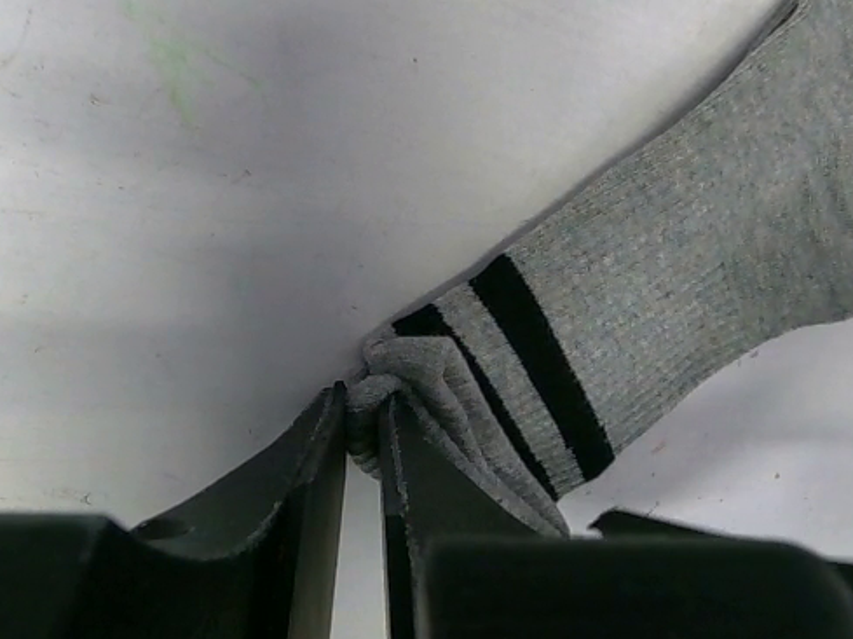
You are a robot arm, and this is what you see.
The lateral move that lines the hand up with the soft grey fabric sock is 4.1 inches right.
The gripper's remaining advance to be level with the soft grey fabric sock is 2.1 inches.
